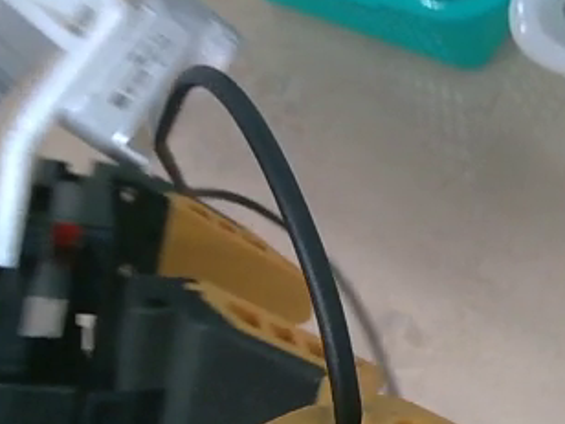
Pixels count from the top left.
**Question:** What's the camera depth reading for the surface at (x=474, y=388)? Use centimeters. Reply in plain English.
**Answer:** That's 38.3 centimeters.

**Question:** Say how far the surface at (x=474, y=388) is from the surface at (x=2, y=175). Use centimeters. Reply in plain English.
**Answer:** 28.8 centimeters

**Question:** is the surface at (x=166, y=415) closer than 35 centimeters to the camera
(yes/no)
**Answer:** Yes.

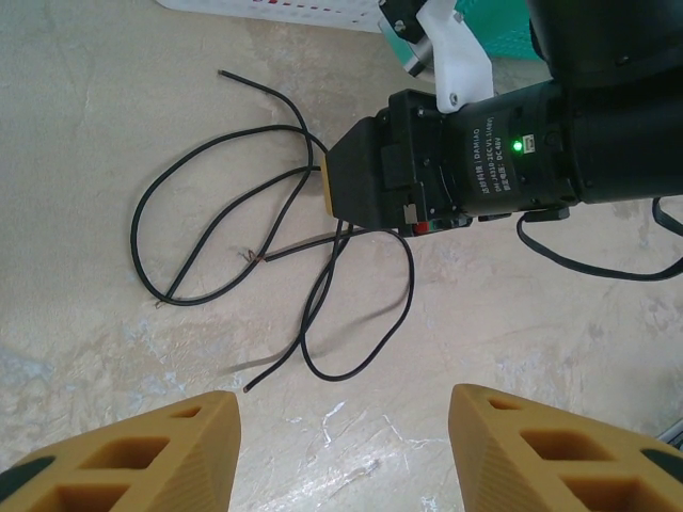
**Question:** What's the camera depth reading for the surface at (x=387, y=367)? Use centimeters. Reply in plain English.
**Answer:** That's 29.5 centimeters.

**Question:** Say how far the surface at (x=628, y=154) is from the surface at (x=68, y=124). Use centimeters. Reply in plain English.
**Answer:** 27.0 centimeters

**Question:** is the surface at (x=564, y=377) closer than 80 centimeters to the camera
(yes/no)
**Answer:** Yes.

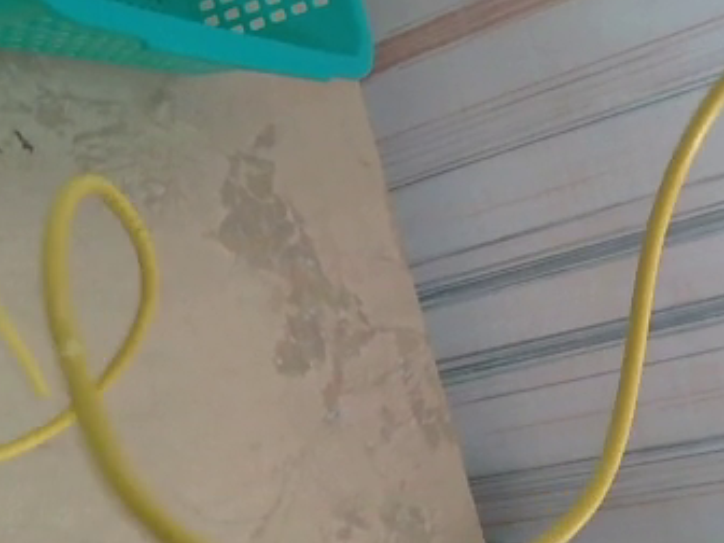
**Question:** What's the camera depth reading for the surface at (x=503, y=184)? Use centimeters. Reply in plain English.
**Answer:** That's 74.7 centimeters.

**Question:** Say how far the surface at (x=365, y=263) is from the surface at (x=503, y=184). Use centimeters. Reply in plain English.
**Answer:** 17.0 centimeters

**Question:** is the surface at (x=365, y=263) closer than 200 centimeters to the camera
(yes/no)
**Answer:** Yes.

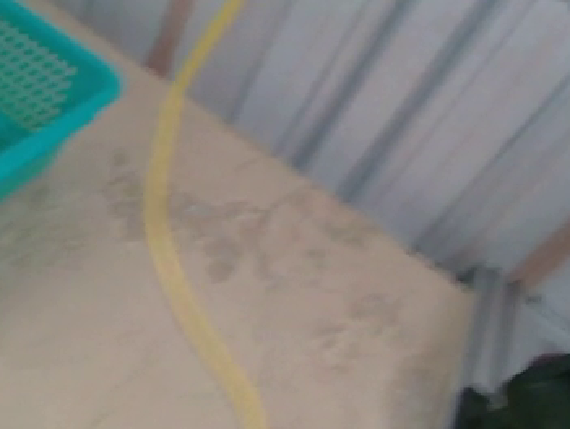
**Question:** What's the camera depth reading for the surface at (x=561, y=285)? Use centimeters. Reply in plain English.
**Answer:** That's 76.9 centimeters.

**Question:** Say how far the surface at (x=288, y=228) is from the surface at (x=384, y=343). Use centimeters. Reply in plain English.
**Answer:** 15.2 centimeters

**Question:** is the surface at (x=557, y=127) closer than 100 centimeters to the camera
(yes/no)
**Answer:** Yes.

